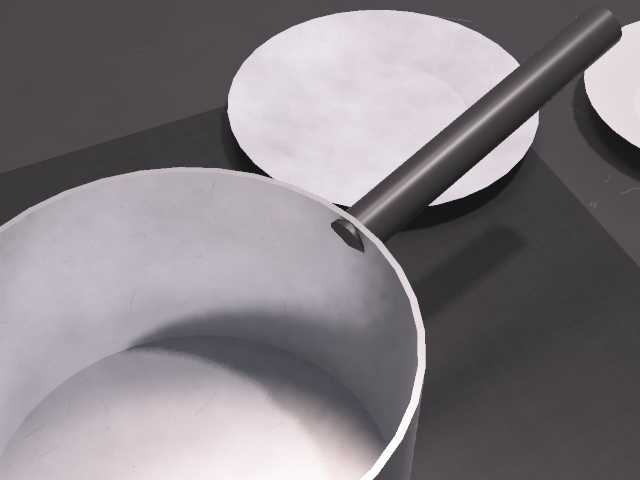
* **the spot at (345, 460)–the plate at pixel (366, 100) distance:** 0.264 m
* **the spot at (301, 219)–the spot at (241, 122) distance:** 0.189 m
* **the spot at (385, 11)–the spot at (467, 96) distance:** 0.089 m
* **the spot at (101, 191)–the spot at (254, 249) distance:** 0.078 m
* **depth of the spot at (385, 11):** 0.786 m
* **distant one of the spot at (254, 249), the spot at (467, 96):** the spot at (467, 96)
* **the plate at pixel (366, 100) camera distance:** 0.743 m
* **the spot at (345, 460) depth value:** 0.560 m
